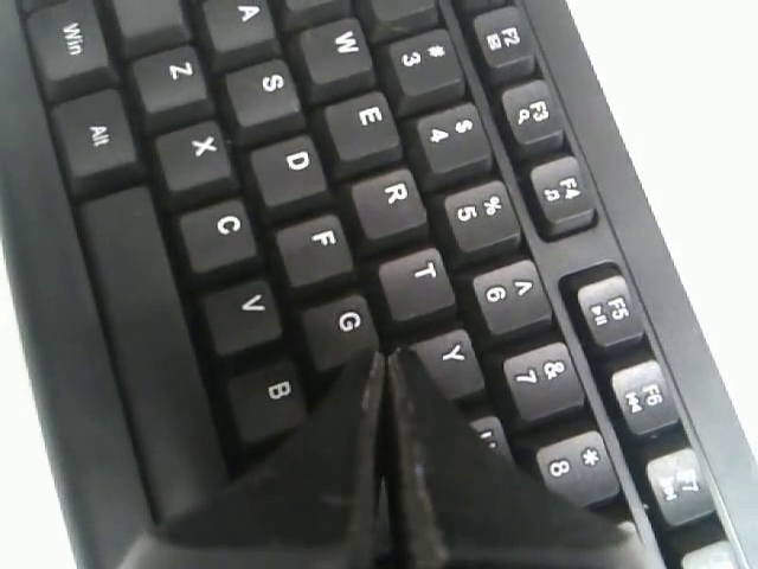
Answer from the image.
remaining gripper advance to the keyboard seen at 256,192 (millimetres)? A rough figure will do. 27
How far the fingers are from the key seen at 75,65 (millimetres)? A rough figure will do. 106
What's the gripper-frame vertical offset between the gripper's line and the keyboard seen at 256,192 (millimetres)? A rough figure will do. 42 up
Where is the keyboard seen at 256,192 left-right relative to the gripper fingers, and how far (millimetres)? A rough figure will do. 28 left
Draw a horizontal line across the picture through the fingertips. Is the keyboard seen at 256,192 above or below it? above
